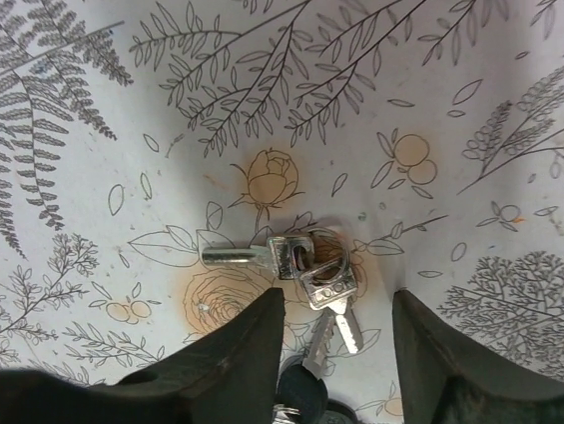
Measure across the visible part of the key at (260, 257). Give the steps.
Actual span ≈ 4.0 cm
Opposite edges: (201, 257), (311, 257)
Apparent span = 311 - 201 = 110 px
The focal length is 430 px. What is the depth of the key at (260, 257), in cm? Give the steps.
Distance from the camera = focal length * actual span / apparent span = 430 * 4.0 / 110 = 15.6 cm
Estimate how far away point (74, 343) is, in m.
0.182
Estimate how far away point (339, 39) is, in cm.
11.7
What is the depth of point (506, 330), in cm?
15.5
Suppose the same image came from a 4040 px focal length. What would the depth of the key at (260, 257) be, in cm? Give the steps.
Distance from the camera = focal length * actual span / apparent span = 4040 * 4.0 / 110 = 146.9 cm
